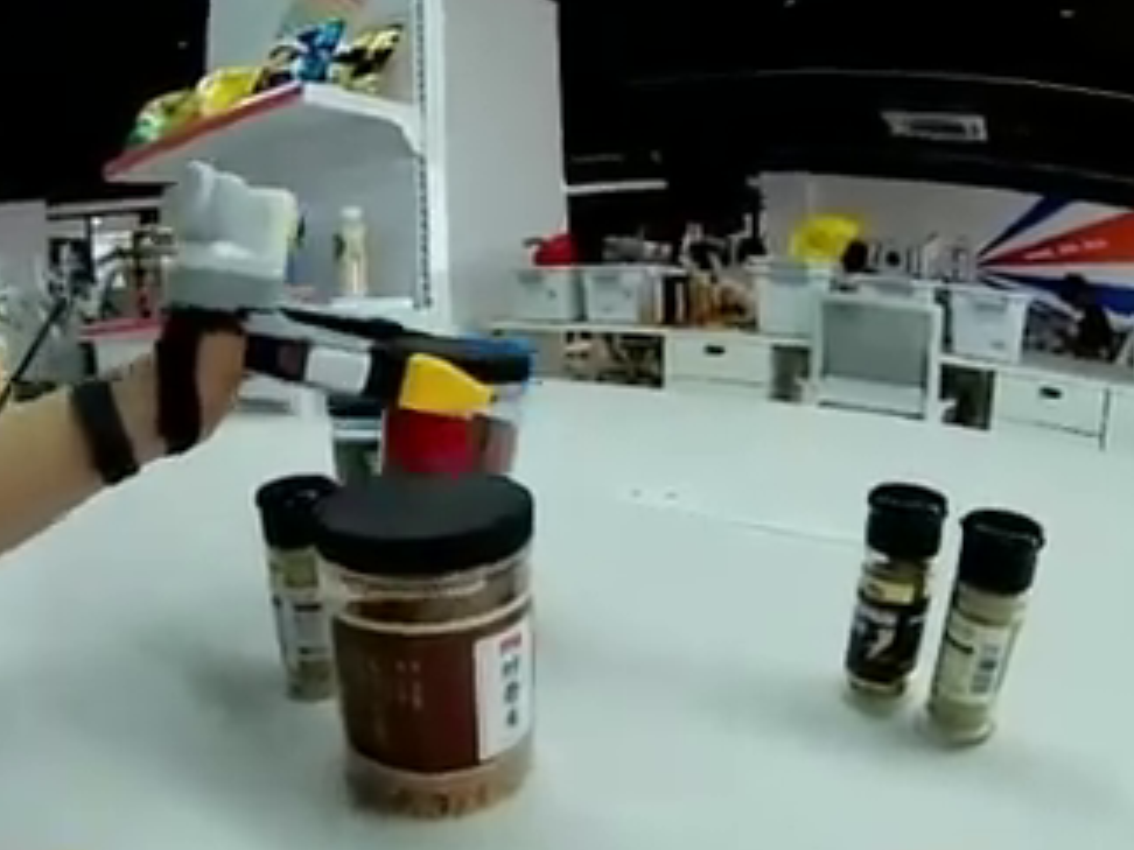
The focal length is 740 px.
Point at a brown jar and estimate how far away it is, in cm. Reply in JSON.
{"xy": [425, 554], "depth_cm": 24.3}
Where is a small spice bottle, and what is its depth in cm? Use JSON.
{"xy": [999, 554], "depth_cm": 26.1}
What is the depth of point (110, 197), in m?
5.451
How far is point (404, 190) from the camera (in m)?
1.281
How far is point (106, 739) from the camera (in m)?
0.325
